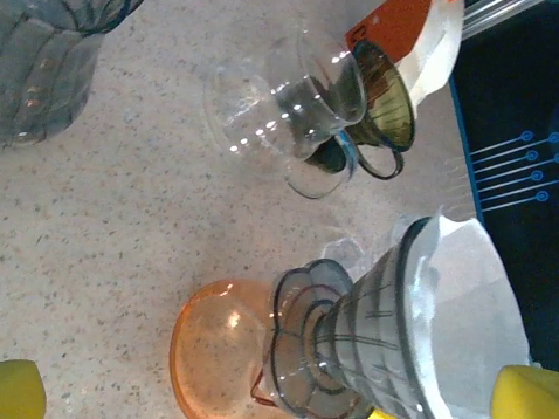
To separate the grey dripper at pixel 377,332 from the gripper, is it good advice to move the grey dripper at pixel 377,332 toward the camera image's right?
yes
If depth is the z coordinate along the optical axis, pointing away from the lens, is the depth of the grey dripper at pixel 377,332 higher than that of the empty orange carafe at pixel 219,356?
no
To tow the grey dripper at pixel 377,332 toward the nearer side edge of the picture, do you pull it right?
yes
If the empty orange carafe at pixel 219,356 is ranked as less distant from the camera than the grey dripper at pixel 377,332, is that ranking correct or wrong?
wrong
